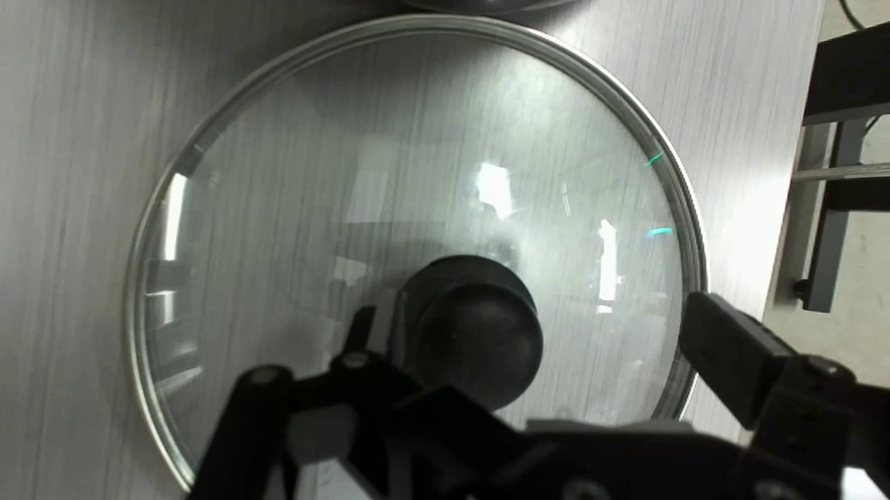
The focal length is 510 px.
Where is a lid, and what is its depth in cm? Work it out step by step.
Location: (431, 139)
Endpoints: (129, 275), (690, 195)
Apparent size = √((690 − 129)² + (275 − 195)²) = 567 px
Real size ≈ 25.0 cm
Depth = focal length × real size ÷ apparent size = 510 × 25.0 ÷ 567 = 22.5 cm
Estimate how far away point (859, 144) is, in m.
1.220
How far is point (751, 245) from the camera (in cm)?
25.8
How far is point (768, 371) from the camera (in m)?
0.119
